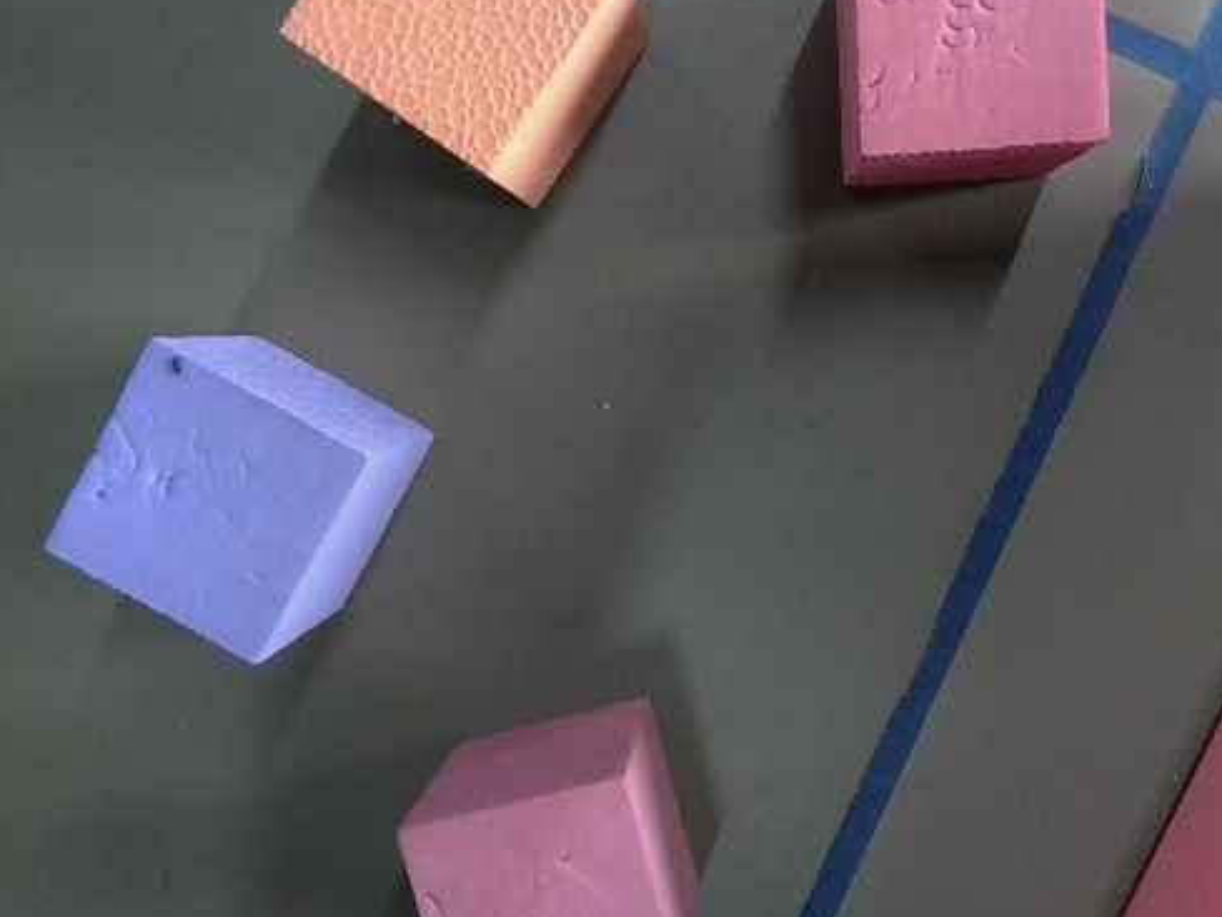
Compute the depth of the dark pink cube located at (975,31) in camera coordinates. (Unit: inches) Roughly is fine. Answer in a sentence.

Relative to the camera, the dark pink cube located at (975,31) sits at a depth of 11 inches.

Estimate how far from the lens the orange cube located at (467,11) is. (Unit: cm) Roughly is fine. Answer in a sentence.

From the viewpoint of this photo, the orange cube located at (467,11) is 27 centimeters away.

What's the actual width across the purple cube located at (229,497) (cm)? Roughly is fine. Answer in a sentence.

The width across the purple cube located at (229,497) works out to 8 centimeters.

